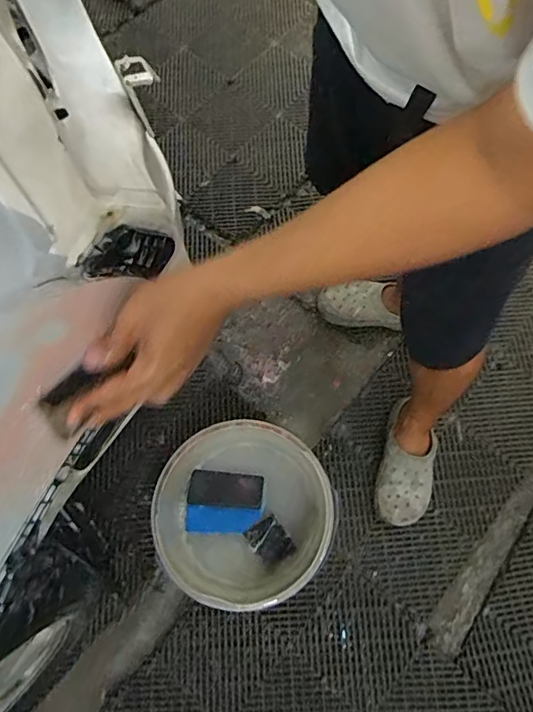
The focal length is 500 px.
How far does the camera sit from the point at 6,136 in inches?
13.23

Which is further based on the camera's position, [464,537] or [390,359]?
[390,359]

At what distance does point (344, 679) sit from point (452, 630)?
0.25 m

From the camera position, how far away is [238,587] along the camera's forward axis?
928mm

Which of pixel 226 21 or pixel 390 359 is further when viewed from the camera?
pixel 226 21

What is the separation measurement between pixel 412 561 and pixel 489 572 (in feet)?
0.55

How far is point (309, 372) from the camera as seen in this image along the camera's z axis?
1.25 metres

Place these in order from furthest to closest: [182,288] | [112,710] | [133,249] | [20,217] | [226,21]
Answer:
[226,21] > [112,710] > [133,249] > [182,288] > [20,217]

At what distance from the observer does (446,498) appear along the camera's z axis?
44.77 inches

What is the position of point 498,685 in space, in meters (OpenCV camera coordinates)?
(0.470, 0.666, 1.014)

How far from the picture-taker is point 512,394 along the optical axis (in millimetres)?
1216

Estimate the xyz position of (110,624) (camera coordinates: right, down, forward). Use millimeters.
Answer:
(-327, 564, 1058)

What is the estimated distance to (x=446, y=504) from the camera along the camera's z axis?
1133mm

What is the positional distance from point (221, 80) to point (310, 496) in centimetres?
127.5

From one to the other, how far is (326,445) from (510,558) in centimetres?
46.5

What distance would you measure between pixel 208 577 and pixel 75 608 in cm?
23.2

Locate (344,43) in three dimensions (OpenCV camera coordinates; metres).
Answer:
(0.083, -0.333, 0.532)

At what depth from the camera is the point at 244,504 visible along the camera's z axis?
99.4 centimetres

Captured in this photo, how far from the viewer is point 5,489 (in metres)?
0.44

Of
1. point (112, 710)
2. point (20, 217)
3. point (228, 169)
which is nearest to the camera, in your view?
point (20, 217)

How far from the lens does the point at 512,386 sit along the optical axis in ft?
4.01

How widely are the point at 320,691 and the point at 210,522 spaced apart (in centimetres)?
41.8

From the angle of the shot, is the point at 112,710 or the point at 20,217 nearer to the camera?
the point at 20,217
